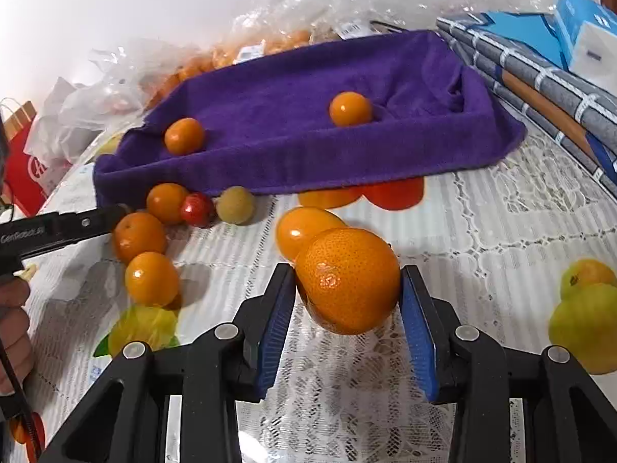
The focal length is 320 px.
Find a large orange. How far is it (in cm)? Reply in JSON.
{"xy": [347, 272], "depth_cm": 10.4}
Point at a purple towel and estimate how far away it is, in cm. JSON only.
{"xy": [441, 129], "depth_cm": 18.1}
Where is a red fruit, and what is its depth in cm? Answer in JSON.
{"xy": [197, 208], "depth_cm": 19.8}
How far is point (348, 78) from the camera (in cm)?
32.0
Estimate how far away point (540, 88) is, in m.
0.189
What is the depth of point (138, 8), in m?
0.447
